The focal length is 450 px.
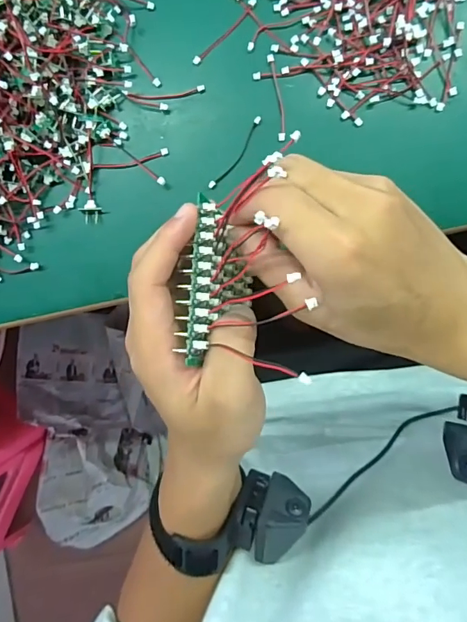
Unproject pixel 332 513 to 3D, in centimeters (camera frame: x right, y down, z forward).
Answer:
(7.1, 14.6, 35.9)

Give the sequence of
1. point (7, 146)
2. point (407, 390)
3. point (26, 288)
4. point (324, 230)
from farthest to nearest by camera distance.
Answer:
point (407, 390)
point (26, 288)
point (7, 146)
point (324, 230)

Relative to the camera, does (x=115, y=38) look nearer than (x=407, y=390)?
Yes

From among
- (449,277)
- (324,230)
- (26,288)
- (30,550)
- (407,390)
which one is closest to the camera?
(324,230)

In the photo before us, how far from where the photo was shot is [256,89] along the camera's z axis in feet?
0.943

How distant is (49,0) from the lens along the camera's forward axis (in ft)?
0.882

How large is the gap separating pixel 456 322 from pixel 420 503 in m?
0.171

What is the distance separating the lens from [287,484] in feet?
0.982

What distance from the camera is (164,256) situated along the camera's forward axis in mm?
206

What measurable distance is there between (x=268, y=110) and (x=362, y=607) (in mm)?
303

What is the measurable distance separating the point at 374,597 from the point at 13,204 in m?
0.327

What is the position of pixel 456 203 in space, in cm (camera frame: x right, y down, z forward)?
(14.5, -7.2, 29.4)

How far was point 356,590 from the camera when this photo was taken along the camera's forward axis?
11.35 inches

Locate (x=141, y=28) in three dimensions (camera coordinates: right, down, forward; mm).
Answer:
(-64, -196, 287)

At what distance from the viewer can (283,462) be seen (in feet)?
1.380

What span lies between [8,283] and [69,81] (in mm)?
148

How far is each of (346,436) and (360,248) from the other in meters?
0.296

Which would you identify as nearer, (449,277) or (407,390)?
(449,277)

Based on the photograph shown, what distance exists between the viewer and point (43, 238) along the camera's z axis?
12.26 inches

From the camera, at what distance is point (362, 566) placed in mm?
298

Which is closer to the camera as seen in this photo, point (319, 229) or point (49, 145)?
point (319, 229)

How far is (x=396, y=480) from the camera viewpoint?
0.359 m

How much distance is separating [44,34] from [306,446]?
0.390 meters
